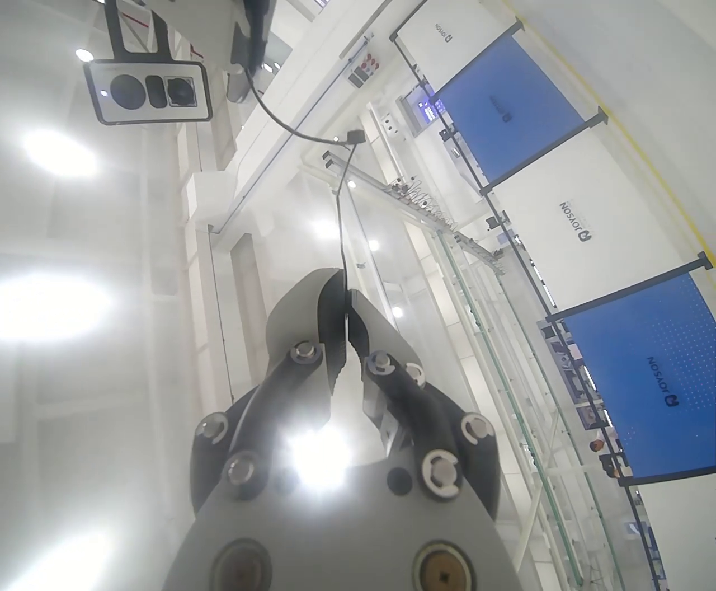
closer to camera (point (528, 453) vs point (355, 529)) ... Point (355, 529)
point (93, 377) distance from viewpoint ... 3.3 m
point (312, 95) depth estimate ... 3.9 m
